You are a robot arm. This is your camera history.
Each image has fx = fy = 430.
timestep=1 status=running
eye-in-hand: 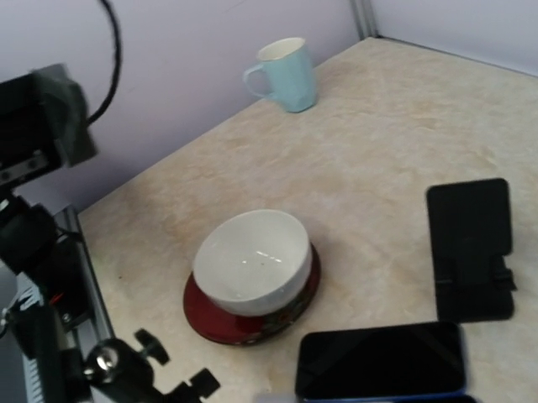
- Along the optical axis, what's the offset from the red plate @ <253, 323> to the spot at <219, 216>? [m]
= 0.168
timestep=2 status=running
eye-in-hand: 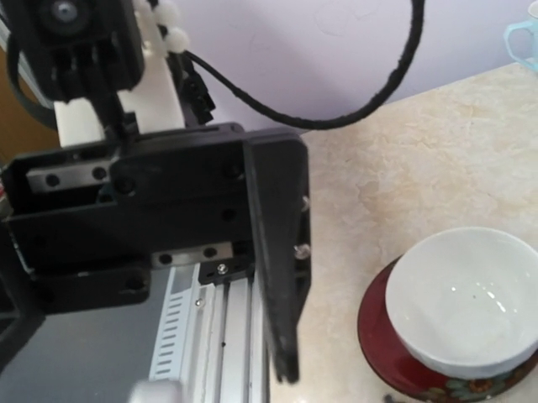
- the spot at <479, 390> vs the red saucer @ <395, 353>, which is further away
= red saucer @ <395, 353>
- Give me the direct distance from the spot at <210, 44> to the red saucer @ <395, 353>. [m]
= 0.509
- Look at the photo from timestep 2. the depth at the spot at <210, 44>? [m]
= 0.631
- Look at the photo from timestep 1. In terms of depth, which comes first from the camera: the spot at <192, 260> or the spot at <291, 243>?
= spot at <291, 243>
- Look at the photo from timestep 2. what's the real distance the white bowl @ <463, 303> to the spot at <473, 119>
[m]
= 0.302
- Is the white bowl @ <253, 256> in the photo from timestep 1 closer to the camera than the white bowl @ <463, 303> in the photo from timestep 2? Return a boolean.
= false
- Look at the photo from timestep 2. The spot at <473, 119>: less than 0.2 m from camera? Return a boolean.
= false
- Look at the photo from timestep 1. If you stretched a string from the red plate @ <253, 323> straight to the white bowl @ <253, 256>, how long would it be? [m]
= 0.076
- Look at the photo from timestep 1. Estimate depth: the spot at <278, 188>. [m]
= 0.595
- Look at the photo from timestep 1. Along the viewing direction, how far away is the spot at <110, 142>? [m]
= 0.762
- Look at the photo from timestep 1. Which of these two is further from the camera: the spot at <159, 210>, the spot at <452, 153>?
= spot at <159, 210>
